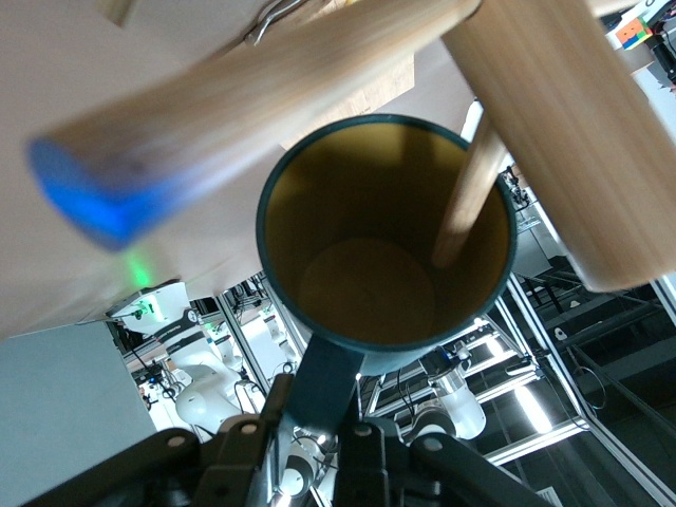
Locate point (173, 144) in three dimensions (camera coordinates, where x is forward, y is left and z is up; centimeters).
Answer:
(7.2, 3.0, 2.0)

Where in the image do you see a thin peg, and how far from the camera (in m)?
(471, 195), 0.116 m

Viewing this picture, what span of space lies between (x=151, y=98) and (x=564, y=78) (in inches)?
2.87

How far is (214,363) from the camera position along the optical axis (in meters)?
1.19

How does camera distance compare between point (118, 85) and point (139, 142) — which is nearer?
point (139, 142)

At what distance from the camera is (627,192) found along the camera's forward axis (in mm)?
70

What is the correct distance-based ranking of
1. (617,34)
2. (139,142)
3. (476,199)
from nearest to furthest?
(139,142) < (476,199) < (617,34)

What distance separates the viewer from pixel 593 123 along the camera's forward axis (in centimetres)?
7.1

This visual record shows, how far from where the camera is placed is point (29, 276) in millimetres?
661

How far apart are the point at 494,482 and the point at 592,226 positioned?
0.06 meters

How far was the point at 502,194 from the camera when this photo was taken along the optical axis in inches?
4.65

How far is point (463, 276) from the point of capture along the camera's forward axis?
14.8cm

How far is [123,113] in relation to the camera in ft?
0.23

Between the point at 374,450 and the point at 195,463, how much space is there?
0.158ft

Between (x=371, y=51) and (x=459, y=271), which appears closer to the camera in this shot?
(x=371, y=51)

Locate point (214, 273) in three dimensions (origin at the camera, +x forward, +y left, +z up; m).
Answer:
(1.392, 0.430, -0.051)

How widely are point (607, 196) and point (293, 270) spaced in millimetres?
113

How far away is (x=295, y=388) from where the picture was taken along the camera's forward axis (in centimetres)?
12.3
